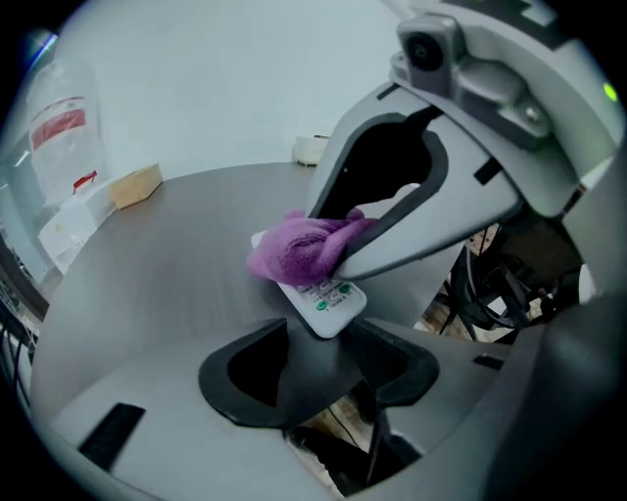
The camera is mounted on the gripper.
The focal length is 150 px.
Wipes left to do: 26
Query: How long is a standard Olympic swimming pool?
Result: A standard Olympic swimming pool is 50 metres long.
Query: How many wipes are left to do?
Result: There are 26 wipes left to do.
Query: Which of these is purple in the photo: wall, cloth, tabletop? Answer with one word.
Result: Cloth
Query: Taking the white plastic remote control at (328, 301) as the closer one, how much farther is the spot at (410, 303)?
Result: 27 mm.
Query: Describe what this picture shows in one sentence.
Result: A robot gripper holds a purple cloth over a white remote control on a grey table, with another gripper's jaws in the foreground.
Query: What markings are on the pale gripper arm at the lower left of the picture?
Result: A black rectangular patch
